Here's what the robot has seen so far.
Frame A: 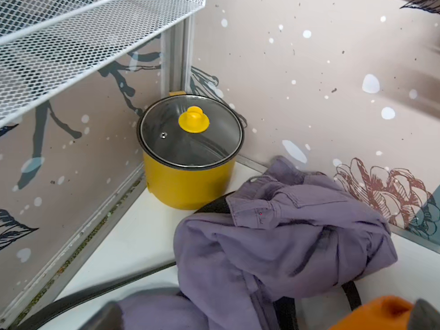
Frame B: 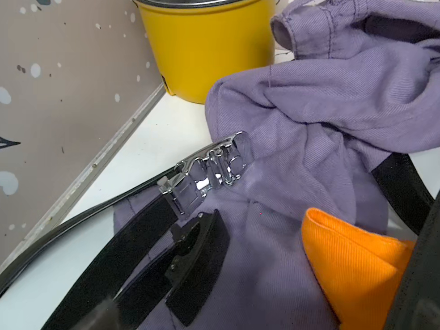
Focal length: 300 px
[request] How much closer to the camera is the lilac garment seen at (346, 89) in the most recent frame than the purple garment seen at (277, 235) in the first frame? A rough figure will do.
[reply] 18 centimetres
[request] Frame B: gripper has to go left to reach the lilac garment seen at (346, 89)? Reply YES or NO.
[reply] NO
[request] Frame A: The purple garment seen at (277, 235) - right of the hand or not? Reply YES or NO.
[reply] YES
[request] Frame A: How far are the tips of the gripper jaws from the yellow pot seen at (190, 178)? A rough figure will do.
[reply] approx. 38 centimetres
